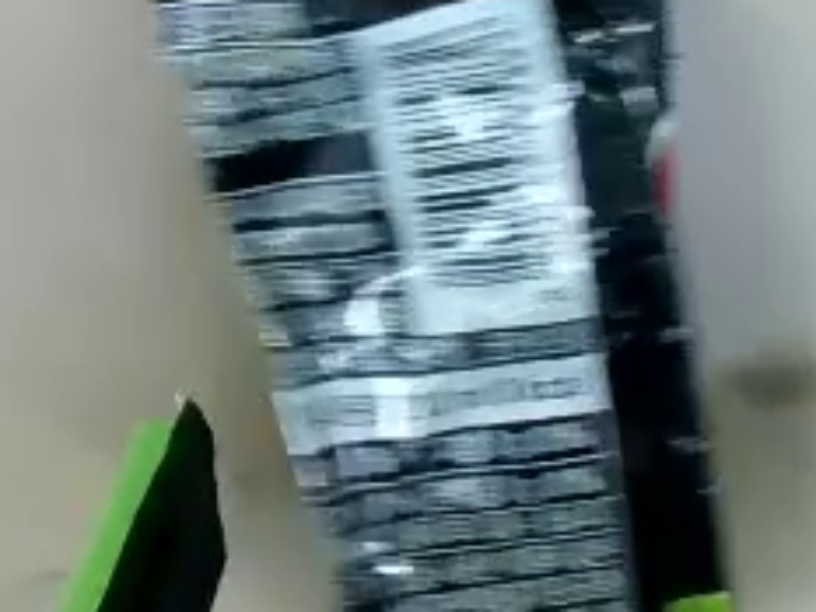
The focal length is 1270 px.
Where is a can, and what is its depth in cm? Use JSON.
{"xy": [411, 5], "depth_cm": 11.0}
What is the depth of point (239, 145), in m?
0.115
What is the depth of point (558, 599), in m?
0.119
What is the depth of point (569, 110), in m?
0.112
